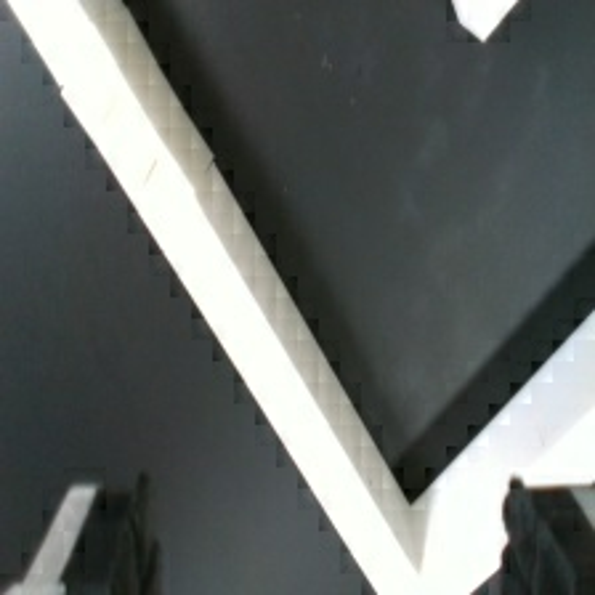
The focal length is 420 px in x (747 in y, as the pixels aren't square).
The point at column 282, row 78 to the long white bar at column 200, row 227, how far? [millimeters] Close to 50mm.
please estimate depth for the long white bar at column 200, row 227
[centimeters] It's about 17.0cm away.
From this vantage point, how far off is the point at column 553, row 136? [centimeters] About 17.7cm.
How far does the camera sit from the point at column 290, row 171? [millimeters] 190mm.
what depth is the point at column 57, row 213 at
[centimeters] It's about 20.5cm away.
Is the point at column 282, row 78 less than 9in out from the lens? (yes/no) yes
